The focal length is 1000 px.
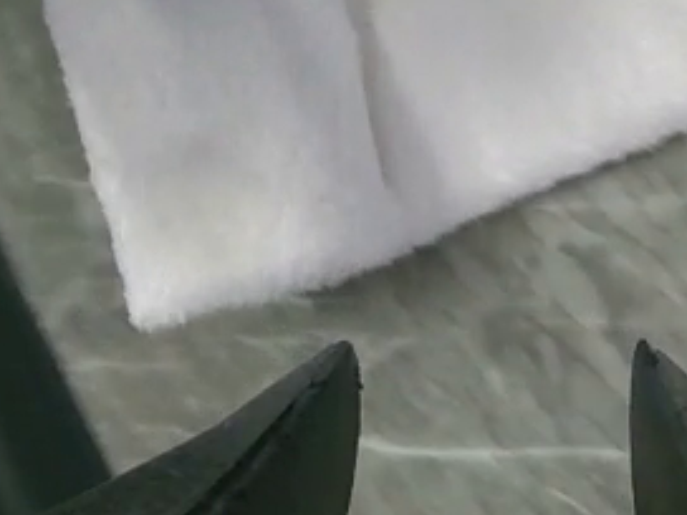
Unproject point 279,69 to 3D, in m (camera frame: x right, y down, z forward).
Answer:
(-0.016, -0.051, 0.274)

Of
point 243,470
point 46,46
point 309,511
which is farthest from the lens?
point 46,46

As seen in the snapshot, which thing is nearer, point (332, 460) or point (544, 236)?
point (332, 460)

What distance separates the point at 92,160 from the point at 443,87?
10.2cm

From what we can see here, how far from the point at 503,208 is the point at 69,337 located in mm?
190

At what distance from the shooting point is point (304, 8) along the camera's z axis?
27.7cm

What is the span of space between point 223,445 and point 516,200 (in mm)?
201

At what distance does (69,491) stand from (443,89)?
0.751 ft

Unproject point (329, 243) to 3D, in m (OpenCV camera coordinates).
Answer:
(-0.003, -0.004, 0.278)

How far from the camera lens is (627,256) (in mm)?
279

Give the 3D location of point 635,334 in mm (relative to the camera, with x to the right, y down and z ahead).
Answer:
(85, 23, 282)

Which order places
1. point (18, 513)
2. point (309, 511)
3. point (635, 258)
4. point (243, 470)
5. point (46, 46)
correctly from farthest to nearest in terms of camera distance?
1. point (18, 513)
2. point (46, 46)
3. point (635, 258)
4. point (309, 511)
5. point (243, 470)

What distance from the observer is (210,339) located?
0.367m

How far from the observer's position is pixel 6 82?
396mm

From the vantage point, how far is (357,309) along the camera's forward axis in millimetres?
332

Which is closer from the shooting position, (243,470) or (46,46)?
(243,470)

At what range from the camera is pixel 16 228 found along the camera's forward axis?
0.408m

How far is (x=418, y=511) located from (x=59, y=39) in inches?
7.18

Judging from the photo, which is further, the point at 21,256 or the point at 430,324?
the point at 21,256

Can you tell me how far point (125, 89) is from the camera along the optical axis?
0.278 m

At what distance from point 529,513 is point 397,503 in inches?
1.88

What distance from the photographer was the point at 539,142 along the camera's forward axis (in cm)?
28.7

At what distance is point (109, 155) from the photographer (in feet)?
0.934
